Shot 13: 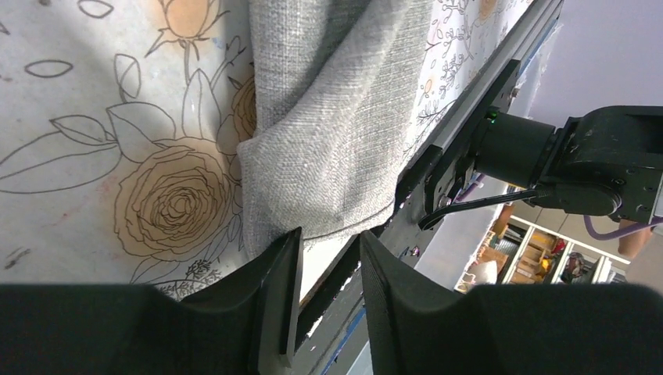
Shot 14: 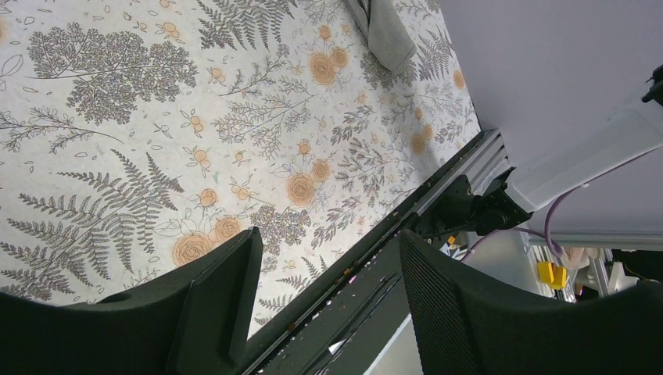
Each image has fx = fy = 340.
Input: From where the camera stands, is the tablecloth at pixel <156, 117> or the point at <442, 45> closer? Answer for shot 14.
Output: The tablecloth at pixel <156, 117>
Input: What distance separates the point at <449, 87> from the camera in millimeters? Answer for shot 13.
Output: About 247 millimeters
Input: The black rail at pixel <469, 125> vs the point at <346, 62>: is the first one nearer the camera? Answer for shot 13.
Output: No
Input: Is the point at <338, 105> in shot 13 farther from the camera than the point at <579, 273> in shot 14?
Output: No
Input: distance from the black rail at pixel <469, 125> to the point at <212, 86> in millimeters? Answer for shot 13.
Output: About 268 millimeters
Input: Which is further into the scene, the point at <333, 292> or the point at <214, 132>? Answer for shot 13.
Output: The point at <333, 292>
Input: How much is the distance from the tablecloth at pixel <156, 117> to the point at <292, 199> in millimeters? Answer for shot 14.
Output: About 170 millimeters
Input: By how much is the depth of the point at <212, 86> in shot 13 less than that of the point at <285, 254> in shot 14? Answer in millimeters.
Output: 303 millimeters
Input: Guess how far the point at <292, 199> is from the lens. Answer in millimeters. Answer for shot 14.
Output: About 412 millimeters
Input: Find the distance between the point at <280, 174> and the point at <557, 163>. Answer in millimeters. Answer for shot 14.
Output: About 347 millimeters
